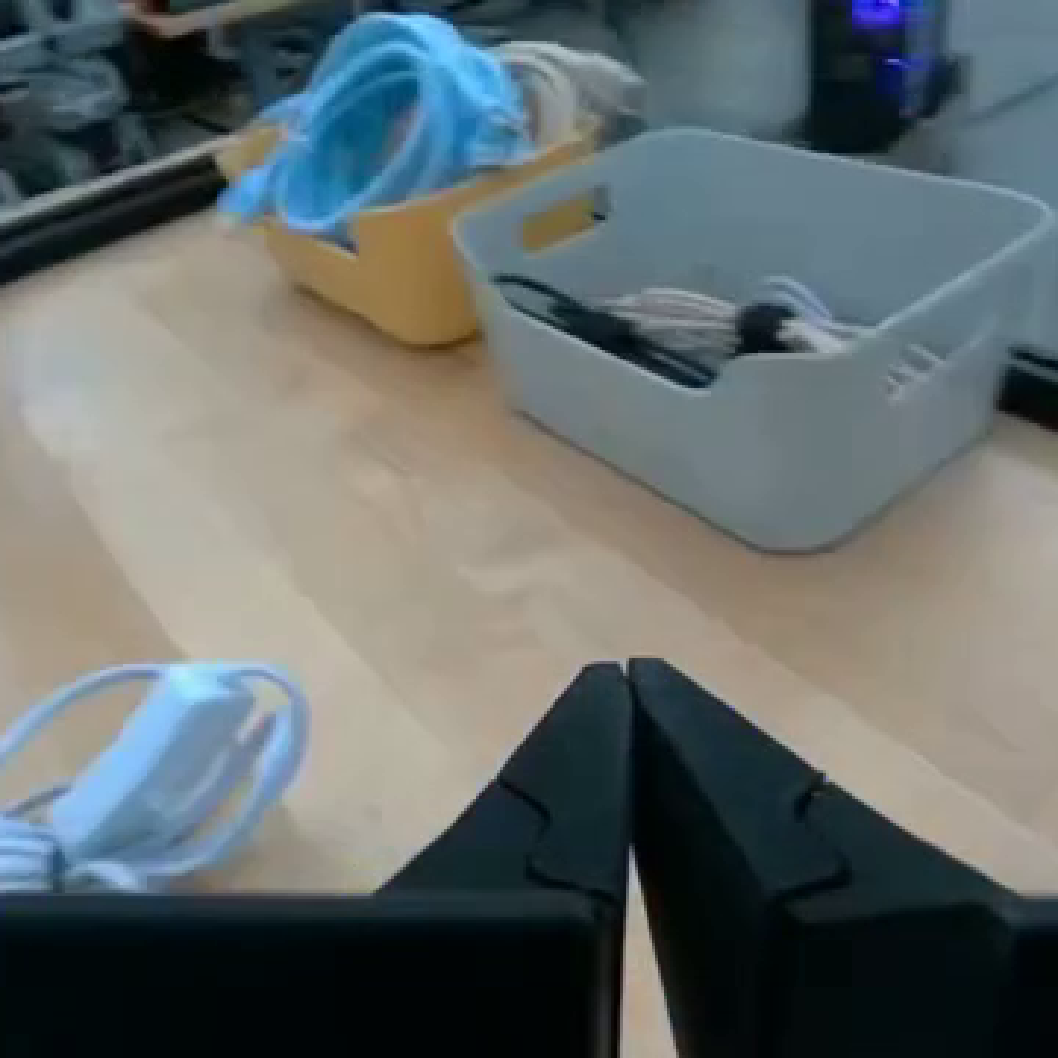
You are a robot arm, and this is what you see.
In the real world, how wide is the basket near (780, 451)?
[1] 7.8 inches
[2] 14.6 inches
[1]
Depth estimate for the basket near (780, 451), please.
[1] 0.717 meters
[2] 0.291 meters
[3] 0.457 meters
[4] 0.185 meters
[2]
